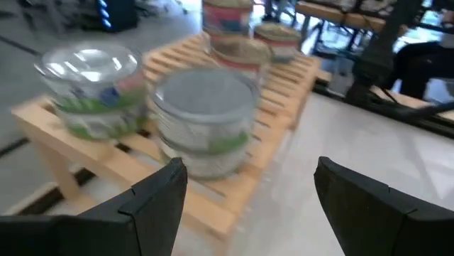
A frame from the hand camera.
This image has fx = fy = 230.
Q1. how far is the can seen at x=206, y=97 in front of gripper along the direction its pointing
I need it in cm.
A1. 8.0

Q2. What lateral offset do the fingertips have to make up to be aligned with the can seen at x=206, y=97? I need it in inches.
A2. left 1.1

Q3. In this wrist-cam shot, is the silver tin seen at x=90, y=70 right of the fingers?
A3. No.

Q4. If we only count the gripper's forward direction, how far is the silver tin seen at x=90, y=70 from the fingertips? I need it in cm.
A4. 9.9

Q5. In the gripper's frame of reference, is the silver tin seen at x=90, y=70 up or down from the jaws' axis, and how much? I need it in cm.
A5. up 3.7

